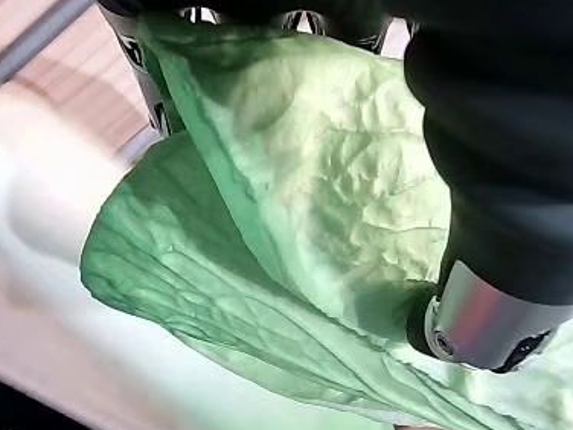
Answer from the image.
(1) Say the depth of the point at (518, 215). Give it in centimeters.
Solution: 6.5 centimeters
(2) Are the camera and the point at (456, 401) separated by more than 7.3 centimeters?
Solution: yes
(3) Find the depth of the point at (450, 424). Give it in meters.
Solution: 0.107 meters
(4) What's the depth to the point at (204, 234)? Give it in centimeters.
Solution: 11.6 centimeters
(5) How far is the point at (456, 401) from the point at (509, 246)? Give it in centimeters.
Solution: 5.0 centimeters
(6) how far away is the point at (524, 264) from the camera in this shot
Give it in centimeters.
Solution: 7.3 centimeters
